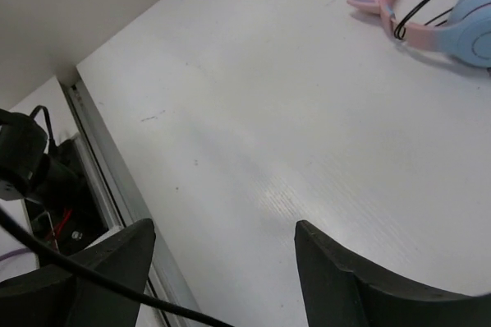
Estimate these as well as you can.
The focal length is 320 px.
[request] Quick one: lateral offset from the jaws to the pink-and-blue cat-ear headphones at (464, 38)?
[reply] Centering the tool tip on the pink-and-blue cat-ear headphones at (464, 38) calls for a sideways translation of 22.3 cm right.
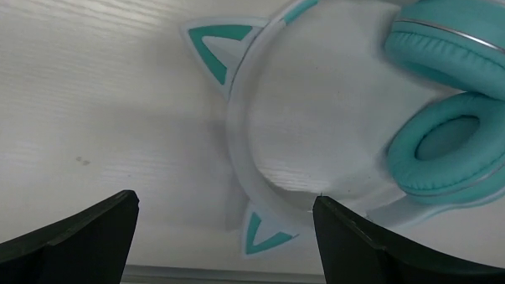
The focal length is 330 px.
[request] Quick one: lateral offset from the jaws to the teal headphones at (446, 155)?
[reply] Centering the tool tip on the teal headphones at (446, 155) calls for a sideways translation of 14.2 cm right.
